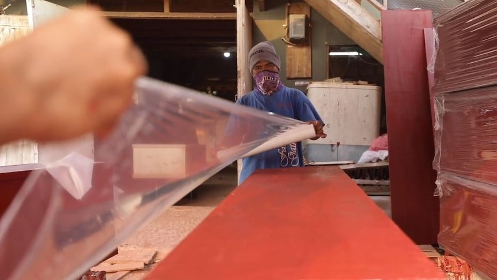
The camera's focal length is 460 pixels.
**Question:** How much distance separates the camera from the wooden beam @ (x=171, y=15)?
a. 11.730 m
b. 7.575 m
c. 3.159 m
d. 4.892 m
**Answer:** d

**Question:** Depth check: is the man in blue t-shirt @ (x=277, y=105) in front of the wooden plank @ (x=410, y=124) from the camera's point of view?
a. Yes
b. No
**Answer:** a

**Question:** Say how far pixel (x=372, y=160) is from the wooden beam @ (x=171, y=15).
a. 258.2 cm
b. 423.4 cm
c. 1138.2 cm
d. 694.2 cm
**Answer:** a

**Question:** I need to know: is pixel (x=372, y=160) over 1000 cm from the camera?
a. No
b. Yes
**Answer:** a

